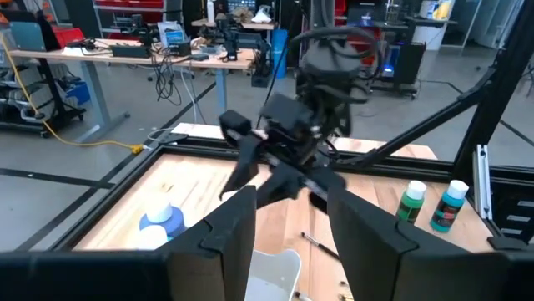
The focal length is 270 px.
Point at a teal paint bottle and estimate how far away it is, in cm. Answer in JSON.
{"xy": [453, 197], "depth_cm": 46.0}
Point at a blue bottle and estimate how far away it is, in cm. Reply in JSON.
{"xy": [163, 216], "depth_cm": 29.8}
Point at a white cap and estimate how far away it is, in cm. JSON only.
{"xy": [415, 189], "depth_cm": 45.0}
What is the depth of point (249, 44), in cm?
205.6
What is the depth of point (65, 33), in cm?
211.6
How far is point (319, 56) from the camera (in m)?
0.311
